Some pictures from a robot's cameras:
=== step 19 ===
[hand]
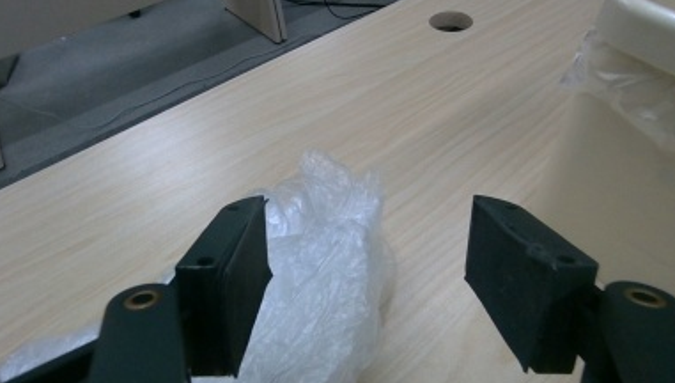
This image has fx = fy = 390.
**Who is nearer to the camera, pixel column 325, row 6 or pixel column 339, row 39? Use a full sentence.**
Between pixel column 325, row 6 and pixel column 339, row 39, the one that comes first in depth is pixel column 339, row 39.

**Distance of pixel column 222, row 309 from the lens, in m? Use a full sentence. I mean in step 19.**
Pixel column 222, row 309 has a depth from the camera of 0.07 m.

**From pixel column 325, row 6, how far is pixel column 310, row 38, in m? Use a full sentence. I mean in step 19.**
The straight-line distance between pixel column 325, row 6 and pixel column 310, row 38 is 0.29 m.

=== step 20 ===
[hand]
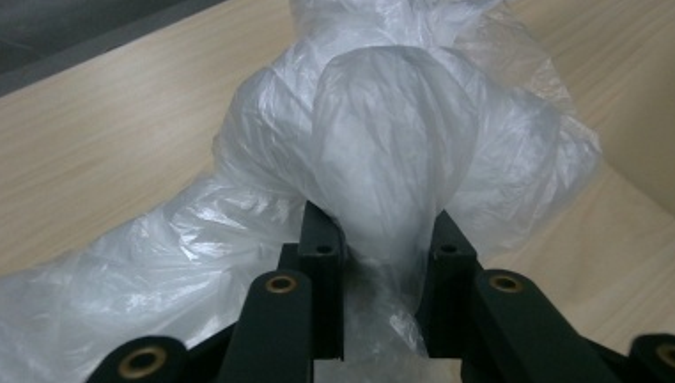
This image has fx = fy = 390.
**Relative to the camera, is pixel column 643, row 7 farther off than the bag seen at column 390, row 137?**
yes

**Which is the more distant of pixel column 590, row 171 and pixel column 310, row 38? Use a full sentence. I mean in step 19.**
Looking at pixel column 590, row 171 and pixel column 310, row 38, the one further back is pixel column 310, row 38.

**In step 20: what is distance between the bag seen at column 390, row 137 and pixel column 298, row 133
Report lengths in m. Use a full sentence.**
Taking depth into account, the bag seen at column 390, row 137 and pixel column 298, row 133 are 0.03 m apart.

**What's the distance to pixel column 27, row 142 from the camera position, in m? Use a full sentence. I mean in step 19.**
The estimated depth of pixel column 27, row 142 from the camera is 1.49 m.

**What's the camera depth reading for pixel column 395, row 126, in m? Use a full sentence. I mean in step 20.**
The distance between the lens and pixel column 395, row 126 is 0.09 m.

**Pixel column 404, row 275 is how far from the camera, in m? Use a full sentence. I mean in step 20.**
The range from the camera to pixel column 404, row 275 is 0.09 m.

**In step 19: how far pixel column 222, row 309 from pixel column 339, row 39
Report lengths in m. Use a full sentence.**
The estimated distance from pixel column 339, row 39 to pixel column 222, row 309 is 0.42 m.

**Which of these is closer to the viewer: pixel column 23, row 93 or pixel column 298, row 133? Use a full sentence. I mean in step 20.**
Of pixel column 298, row 133 and pixel column 23, row 93, the one nearer the lens is pixel column 298, row 133.

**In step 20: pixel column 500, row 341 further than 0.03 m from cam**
yes

